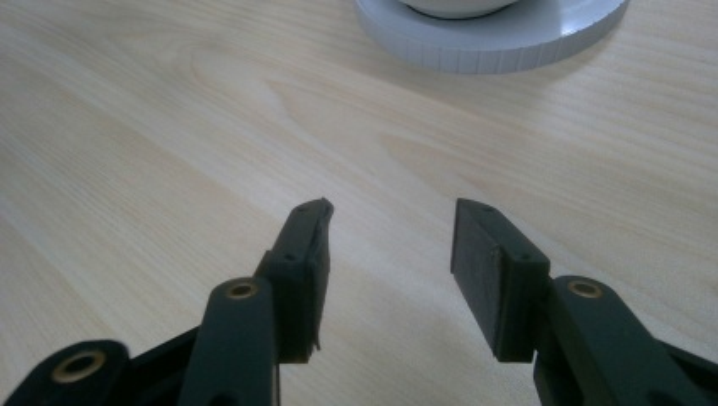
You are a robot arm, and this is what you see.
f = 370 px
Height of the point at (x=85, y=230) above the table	0 in
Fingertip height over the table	2 in
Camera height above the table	6 in
